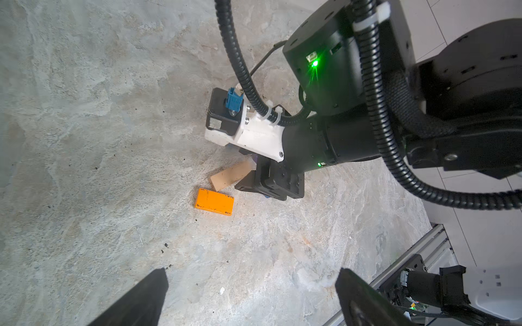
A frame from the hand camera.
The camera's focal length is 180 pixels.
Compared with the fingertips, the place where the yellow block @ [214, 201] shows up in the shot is higher.
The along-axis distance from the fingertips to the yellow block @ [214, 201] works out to 173 mm.
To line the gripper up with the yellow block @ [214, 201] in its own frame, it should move 54 mm to the left and 75 mm down.
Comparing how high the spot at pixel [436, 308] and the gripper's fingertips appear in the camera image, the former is lower.
